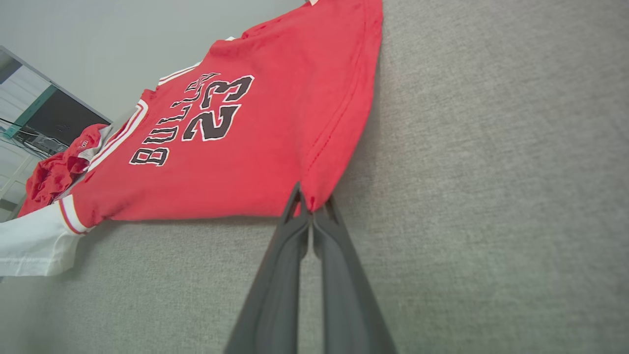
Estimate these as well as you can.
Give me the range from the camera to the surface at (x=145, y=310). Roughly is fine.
17 cm
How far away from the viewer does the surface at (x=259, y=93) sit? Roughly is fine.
22 cm
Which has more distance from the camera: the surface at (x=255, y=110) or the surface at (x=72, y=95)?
the surface at (x=72, y=95)
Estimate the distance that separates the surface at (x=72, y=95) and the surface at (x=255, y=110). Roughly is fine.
111 cm
